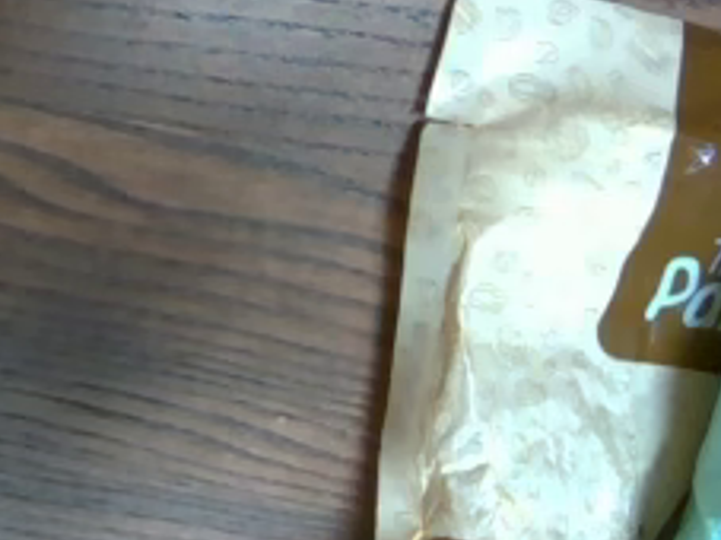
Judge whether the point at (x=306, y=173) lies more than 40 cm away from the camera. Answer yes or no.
no
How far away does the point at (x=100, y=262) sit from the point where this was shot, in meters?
0.192 m
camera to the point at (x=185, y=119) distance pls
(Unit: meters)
0.188 m
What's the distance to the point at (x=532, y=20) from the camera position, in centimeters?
19.8 cm
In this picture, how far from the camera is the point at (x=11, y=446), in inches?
7.9 in
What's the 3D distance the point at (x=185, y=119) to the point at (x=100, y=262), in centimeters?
3.2 cm
